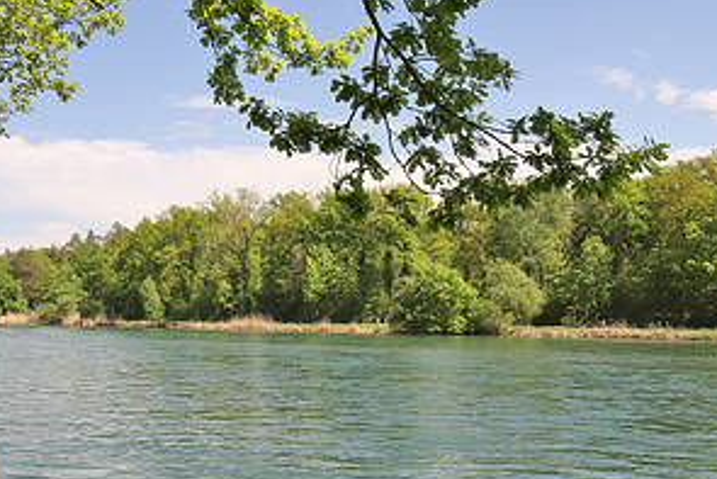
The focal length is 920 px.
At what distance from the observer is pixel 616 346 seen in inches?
2469

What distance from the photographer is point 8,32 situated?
910cm

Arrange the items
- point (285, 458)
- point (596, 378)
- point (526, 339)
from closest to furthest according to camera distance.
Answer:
1. point (285, 458)
2. point (596, 378)
3. point (526, 339)

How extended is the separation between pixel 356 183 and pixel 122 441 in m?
13.8

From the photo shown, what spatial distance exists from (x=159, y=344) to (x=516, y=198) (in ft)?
196

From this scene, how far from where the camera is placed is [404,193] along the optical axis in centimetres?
588

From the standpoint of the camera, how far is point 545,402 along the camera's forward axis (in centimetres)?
2703

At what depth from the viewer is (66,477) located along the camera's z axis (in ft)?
45.3

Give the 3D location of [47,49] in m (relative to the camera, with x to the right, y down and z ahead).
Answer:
(-3.31, -2.03, 9.61)

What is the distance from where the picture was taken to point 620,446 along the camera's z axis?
758 inches

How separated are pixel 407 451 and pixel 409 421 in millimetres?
4396

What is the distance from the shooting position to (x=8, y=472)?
14.1 m

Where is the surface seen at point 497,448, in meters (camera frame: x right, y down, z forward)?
(2.63, 4.09, 18.39)

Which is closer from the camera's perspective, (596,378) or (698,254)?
(596,378)

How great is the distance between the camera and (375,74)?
17.5ft

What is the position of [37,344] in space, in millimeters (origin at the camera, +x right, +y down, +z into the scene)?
(-22418, 7266, 61742)

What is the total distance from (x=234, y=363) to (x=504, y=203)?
37972 mm

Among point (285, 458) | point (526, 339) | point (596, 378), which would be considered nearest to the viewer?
point (285, 458)

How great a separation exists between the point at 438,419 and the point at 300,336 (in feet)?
185

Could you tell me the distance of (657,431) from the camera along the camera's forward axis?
70.9 feet

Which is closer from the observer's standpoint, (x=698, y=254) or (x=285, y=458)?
(x=285, y=458)

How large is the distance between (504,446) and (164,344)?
4719cm
